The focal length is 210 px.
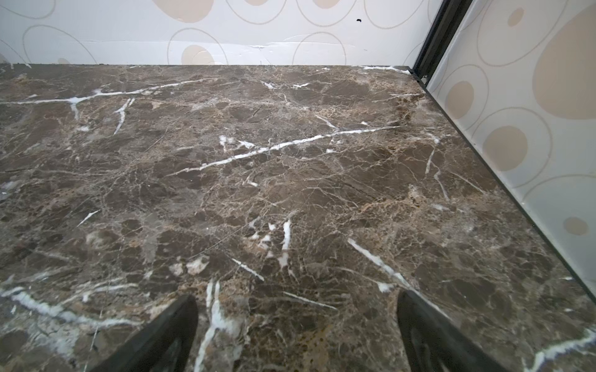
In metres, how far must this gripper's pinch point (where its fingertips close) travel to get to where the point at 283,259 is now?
0.073

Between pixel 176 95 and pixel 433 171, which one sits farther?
pixel 176 95

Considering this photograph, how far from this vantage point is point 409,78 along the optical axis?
34.7cm

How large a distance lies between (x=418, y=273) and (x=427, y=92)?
278 mm

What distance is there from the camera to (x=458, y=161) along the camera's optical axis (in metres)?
0.239

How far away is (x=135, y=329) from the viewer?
136 millimetres

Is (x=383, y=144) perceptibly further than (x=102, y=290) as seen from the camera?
Yes

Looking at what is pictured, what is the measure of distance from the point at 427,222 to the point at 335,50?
0.333m

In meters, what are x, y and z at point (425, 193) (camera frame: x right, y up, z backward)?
(0.128, -0.009, -0.210)

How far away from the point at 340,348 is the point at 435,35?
1.504ft

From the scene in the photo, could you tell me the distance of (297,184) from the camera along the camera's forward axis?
210 millimetres

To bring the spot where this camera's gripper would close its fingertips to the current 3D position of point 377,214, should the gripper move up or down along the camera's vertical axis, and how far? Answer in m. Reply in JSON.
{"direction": "up", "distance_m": 0.025}

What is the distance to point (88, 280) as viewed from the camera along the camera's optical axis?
0.152 metres

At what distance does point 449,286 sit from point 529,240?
9.7 centimetres

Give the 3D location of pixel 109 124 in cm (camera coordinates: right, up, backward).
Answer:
(-22.6, 6.7, -24.8)

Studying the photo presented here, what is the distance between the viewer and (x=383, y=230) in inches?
7.31

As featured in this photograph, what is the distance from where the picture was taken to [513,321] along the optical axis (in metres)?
0.149

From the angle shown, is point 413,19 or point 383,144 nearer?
point 383,144

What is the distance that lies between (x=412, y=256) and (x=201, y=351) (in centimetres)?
16.7

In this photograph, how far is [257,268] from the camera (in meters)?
0.162

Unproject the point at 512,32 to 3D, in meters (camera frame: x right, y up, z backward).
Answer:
(0.280, 0.187, -0.272)

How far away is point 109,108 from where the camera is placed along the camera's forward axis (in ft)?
0.876

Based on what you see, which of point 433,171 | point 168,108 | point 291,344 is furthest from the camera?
point 168,108

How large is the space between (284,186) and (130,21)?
37.3cm

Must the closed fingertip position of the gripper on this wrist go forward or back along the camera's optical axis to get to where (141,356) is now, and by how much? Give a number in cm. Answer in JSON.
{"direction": "back", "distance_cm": 3.2}

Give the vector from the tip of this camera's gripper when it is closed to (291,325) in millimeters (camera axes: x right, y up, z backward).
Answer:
(-4, -39, -47)

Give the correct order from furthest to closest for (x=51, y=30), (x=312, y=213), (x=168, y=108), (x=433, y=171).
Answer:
1. (x=51, y=30)
2. (x=168, y=108)
3. (x=433, y=171)
4. (x=312, y=213)
